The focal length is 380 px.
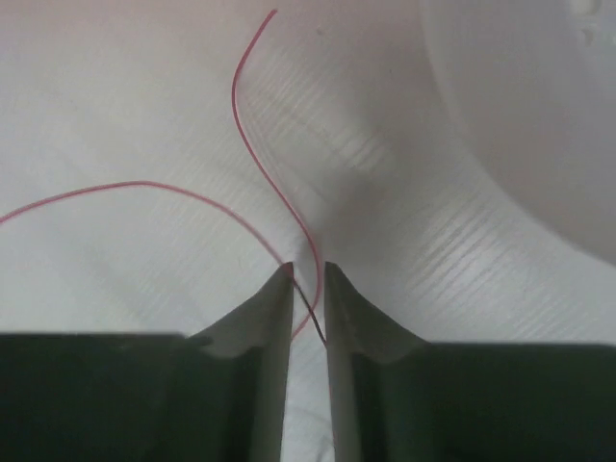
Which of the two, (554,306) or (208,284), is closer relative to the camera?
(554,306)

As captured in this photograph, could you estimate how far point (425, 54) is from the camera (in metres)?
0.137

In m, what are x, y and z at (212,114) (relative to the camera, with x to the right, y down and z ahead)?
(-0.041, -0.051, 0.157)

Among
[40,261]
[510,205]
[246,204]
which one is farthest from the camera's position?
[40,261]

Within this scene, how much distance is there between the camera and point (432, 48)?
136mm

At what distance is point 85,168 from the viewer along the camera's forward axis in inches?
6.87

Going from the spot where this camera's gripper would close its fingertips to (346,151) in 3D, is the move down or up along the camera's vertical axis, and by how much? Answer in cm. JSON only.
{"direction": "up", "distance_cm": 5.1}

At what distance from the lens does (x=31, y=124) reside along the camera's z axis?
0.175 metres

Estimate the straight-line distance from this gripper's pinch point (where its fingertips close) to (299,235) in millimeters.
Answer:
21

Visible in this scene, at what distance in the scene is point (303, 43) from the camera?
144 mm

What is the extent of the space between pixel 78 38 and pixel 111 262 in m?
0.101

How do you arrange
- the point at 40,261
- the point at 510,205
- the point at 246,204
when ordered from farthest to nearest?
the point at 40,261, the point at 246,204, the point at 510,205

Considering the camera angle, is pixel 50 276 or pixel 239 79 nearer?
pixel 239 79

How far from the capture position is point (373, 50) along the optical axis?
140 millimetres

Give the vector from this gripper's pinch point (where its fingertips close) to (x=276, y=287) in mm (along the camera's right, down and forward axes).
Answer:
(-9, -1, -31)

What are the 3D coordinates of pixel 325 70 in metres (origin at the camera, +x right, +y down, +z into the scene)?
(0.006, -0.064, 0.145)

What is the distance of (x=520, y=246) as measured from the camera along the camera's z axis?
0.144 meters

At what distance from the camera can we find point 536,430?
0.096 feet

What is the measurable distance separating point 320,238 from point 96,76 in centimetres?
12.2

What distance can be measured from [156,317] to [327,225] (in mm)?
97

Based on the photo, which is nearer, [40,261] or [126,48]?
[126,48]

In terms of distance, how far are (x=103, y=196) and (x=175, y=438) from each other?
0.557 ft

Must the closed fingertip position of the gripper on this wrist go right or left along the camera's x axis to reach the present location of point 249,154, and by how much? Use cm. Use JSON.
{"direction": "left", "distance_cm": 2.4}

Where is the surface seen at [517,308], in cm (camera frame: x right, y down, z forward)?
(8.3, 2.9, 14.9)

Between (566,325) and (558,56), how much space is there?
10.0 centimetres

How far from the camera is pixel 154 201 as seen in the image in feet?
0.561

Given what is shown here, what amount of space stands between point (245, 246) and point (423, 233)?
0.076 m
